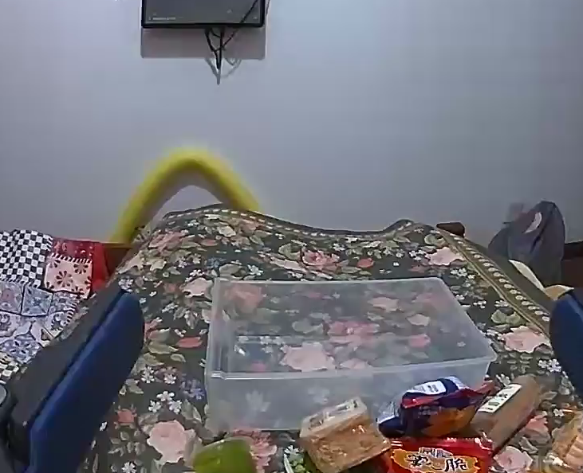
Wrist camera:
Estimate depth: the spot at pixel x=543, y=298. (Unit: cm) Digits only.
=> 62.1
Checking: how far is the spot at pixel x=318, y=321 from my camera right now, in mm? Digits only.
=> 551
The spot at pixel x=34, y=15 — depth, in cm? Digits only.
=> 136.5
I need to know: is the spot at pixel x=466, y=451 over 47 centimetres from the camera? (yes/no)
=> No
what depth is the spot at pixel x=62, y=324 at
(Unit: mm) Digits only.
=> 923
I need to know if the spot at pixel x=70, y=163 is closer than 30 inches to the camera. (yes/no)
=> No
